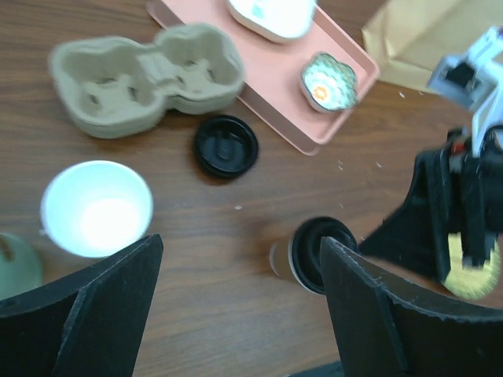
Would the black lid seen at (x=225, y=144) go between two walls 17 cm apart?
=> yes
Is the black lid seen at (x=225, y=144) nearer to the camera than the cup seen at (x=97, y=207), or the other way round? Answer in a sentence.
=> Looking at the cup seen at (x=97, y=207) and the black lid seen at (x=225, y=144), what sits nearer the lens is the cup.
